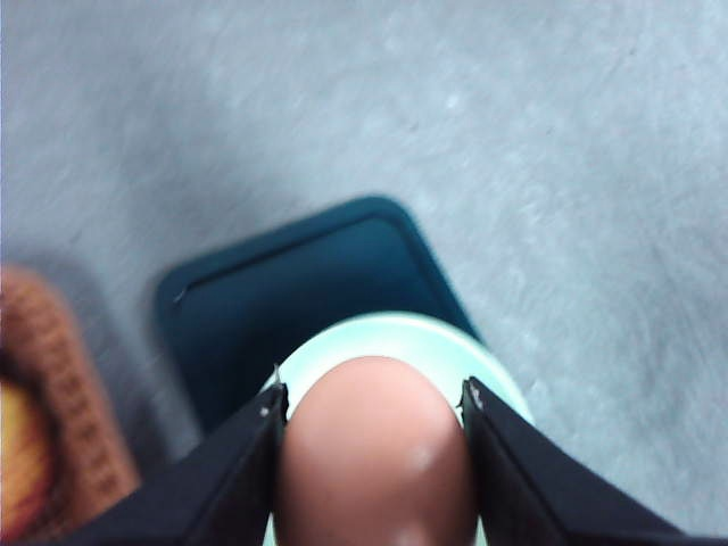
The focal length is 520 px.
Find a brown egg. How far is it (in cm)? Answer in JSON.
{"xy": [375, 471], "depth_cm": 9.8}
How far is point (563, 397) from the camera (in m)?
0.32
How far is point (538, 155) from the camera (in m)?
0.39
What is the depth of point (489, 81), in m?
0.40
